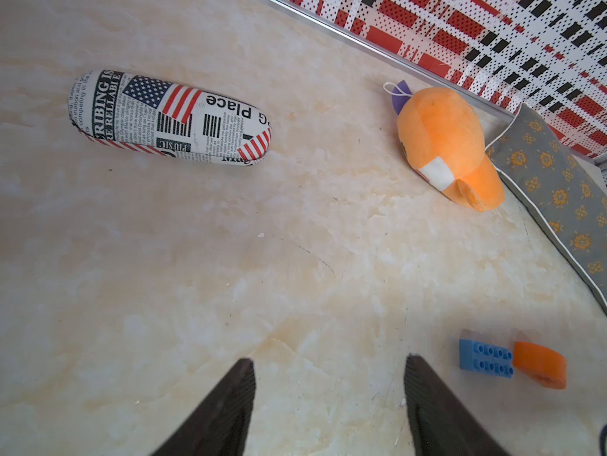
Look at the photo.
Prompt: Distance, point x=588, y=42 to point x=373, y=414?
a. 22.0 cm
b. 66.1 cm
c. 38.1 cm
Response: b. 66.1 cm

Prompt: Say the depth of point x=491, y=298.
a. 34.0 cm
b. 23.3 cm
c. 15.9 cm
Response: a. 34.0 cm

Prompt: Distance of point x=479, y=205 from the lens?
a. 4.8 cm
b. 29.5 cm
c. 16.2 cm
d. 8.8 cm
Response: b. 29.5 cm

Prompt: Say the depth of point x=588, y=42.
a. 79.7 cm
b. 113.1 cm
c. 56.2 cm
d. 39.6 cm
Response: d. 39.6 cm

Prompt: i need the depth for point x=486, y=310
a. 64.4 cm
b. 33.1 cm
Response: b. 33.1 cm

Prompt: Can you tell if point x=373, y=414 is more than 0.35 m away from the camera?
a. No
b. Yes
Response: a. No

